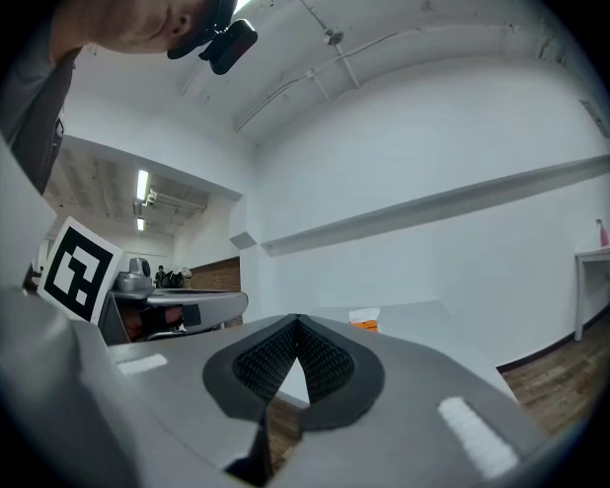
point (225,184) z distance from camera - 152 centimeters
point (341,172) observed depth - 122 centimeters
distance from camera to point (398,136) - 95 centimeters
